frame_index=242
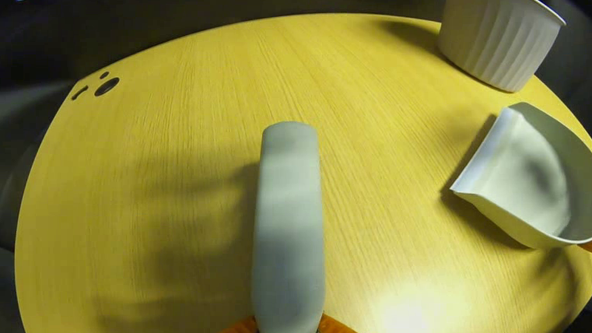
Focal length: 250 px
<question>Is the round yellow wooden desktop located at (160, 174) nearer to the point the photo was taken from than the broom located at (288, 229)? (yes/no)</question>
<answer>No.</answer>
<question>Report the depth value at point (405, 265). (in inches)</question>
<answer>6.2 in.</answer>
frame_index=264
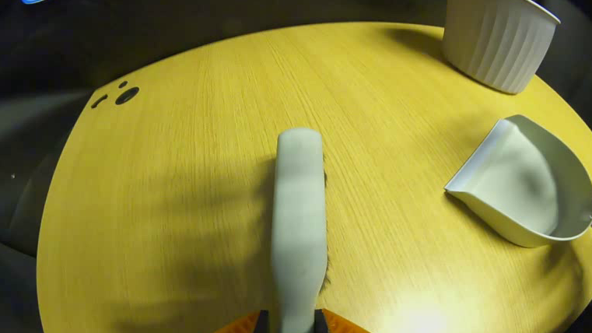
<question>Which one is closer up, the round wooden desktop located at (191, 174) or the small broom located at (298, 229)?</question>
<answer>The small broom.</answer>
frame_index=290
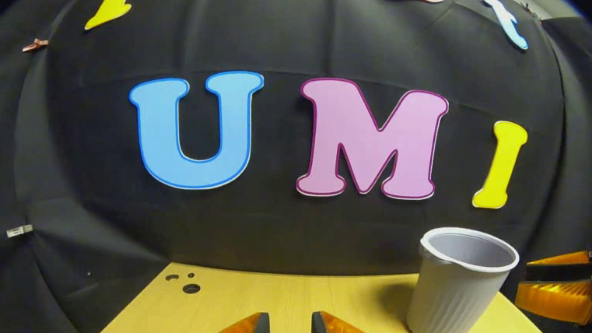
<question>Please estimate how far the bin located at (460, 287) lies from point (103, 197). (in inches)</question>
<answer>35.6 in.</answer>
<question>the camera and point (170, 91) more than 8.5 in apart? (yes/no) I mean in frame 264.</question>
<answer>Yes.</answer>
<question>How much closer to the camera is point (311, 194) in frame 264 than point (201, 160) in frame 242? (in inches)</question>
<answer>2.7 in.</answer>
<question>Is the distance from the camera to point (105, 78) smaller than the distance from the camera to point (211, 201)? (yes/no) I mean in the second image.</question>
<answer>No.</answer>
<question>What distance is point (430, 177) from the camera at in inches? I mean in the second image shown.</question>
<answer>8.6 in.</answer>
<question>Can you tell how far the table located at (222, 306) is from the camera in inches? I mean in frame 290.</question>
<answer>19.3 in.</answer>
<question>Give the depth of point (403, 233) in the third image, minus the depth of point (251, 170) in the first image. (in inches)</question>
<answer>14.8 in.</answer>
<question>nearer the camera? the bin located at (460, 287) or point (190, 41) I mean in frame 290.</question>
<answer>The bin located at (460, 287).</answer>
